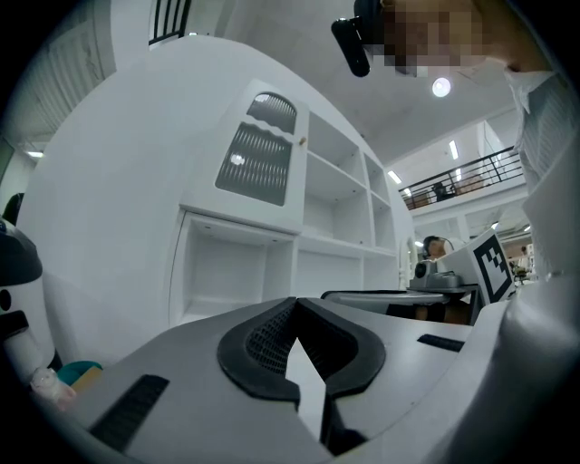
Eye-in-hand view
Operator: Locate a ribbed grey pane with one point.
Robot: (259, 153)
Operator: For this image, is the camera closer to the spot at pixel (396, 179) or not, when compared with the spot at pixel (249, 111)?
Robot: No
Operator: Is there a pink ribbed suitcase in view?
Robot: No
